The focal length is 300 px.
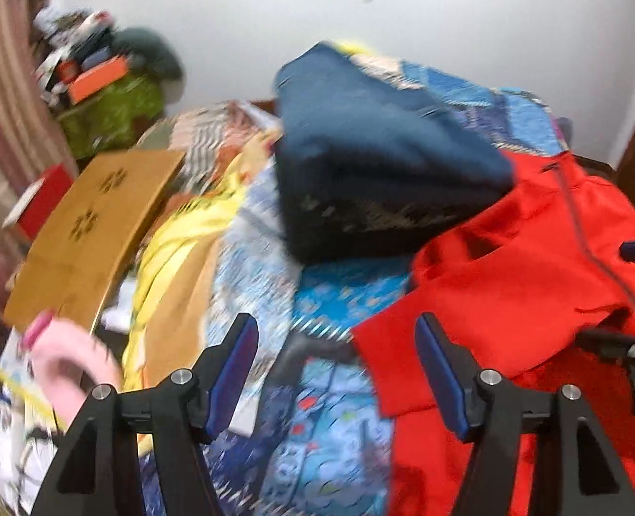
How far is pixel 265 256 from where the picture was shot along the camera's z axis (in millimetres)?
359

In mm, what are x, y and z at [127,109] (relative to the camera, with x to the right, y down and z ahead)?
(-822, -610, 949)

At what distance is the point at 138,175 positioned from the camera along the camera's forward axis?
538 mm

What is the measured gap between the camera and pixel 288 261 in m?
0.368

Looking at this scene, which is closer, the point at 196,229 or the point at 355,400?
the point at 355,400

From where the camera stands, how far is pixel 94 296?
375 millimetres

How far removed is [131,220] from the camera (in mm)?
466

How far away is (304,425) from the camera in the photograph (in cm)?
23.7

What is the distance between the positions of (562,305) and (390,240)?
20.8cm

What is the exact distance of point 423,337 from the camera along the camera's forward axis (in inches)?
4.07

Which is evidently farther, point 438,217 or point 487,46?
point 487,46

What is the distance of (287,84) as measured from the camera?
0.240m

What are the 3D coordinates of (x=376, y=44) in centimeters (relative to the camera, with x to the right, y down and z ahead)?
(25.5, -96.8, 106.5)

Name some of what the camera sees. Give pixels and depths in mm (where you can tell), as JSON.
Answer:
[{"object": "pink slipper", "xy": [67, 367]}, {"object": "red zip jacket", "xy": [528, 280], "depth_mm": 243}, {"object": "cardboard box", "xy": [91, 232], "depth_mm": 449}, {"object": "blue patterned bedspread", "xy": [317, 415], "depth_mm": 244}]

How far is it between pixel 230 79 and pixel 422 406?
4.869ft

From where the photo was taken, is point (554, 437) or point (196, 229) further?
point (196, 229)

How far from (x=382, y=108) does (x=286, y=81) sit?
0.095m

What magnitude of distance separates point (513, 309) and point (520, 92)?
0.759m
